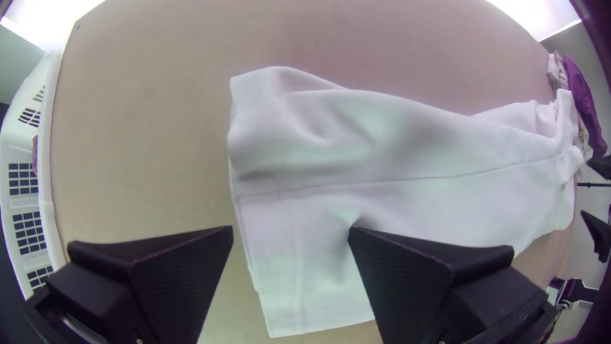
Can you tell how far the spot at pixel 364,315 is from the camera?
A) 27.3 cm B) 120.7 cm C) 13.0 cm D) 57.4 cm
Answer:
C
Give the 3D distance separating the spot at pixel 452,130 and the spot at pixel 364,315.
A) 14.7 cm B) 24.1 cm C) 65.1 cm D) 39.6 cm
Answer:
A
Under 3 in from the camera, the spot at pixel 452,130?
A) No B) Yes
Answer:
A
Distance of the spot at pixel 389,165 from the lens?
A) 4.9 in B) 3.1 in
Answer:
A
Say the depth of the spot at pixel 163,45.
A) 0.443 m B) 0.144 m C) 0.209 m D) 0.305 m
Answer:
B
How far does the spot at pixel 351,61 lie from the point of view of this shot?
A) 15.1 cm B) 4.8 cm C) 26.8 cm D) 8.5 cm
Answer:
A
